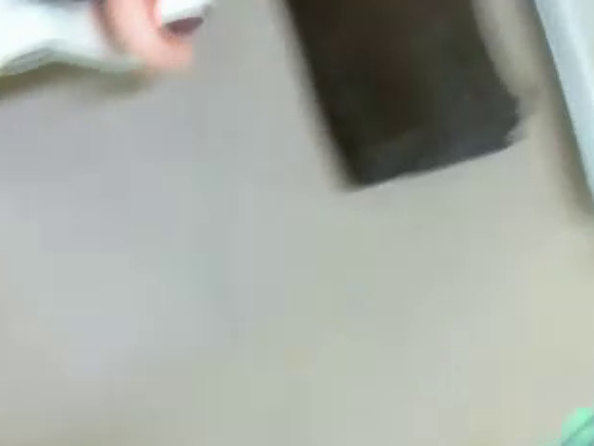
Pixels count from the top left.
Question: At what distance from the camera does the point at (541, 99) appear? Roughly is fine. Reply in plain English.
Answer: The point at (541, 99) sits about 50 centimeters away.

Question: Identify the one closer to the camera: the point at (58, 210) or the point at (393, 118). Reply in plain English.
Answer: the point at (58, 210)

Question: The point at (312, 366) — depth? Roughly is fine. Reply in plain English.
Answer: Close to 39 centimeters.

Question: Does the point at (548, 227) appear deeper in the image than the point at (25, 262)? Yes or no?
Answer: Yes.

Question: depth of the point at (348, 287)
Roughly is fine. Reply in plain English.
Answer: I'd say 40 centimeters.

